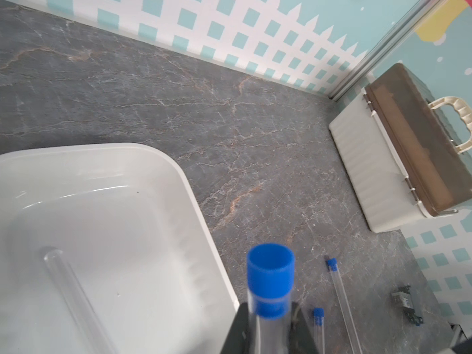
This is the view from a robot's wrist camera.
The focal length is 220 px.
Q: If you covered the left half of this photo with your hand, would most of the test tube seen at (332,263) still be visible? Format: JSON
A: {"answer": "yes"}
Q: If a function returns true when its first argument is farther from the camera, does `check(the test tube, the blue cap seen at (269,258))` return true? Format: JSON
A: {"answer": "yes"}
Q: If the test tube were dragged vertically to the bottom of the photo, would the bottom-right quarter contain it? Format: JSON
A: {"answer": "yes"}
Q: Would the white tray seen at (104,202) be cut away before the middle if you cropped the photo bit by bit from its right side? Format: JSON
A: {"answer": "no"}
